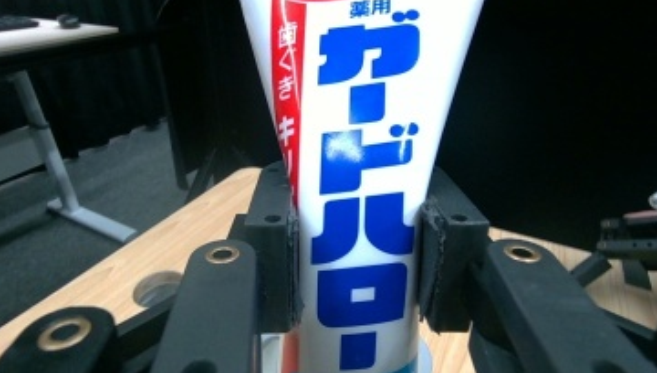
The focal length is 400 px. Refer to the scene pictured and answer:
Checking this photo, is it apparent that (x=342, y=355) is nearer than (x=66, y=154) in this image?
Yes

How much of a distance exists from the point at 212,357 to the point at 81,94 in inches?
91.50

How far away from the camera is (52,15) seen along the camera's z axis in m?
1.722

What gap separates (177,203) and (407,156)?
169.6 cm

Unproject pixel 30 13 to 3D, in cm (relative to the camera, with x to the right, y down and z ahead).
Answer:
(-125.1, -72.3, 164.1)

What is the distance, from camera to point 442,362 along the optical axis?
312 mm

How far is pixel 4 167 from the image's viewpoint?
1.340 m

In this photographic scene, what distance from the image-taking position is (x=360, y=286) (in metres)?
0.091

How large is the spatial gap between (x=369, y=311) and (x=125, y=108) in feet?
8.017

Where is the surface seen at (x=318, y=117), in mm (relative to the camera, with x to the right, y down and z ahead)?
(-2, -15, 85)

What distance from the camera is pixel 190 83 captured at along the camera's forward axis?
4.587ft

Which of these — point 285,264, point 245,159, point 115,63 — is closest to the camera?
point 285,264

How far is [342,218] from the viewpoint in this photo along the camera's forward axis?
8.8 centimetres

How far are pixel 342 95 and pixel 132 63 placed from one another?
2.427 m

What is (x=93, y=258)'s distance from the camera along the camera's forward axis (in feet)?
4.415

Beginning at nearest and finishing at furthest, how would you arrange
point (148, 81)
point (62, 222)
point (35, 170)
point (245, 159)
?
point (245, 159), point (62, 222), point (35, 170), point (148, 81)

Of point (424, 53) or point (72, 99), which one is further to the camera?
point (72, 99)

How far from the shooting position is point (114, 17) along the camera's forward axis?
1.993 meters

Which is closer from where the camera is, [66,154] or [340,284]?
[340,284]

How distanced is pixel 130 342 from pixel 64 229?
5.680 ft

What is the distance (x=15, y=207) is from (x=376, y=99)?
2.022 metres

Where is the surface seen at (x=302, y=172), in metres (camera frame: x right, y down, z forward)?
(-0.006, -0.003, 0.088)

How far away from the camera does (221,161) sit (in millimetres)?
1382
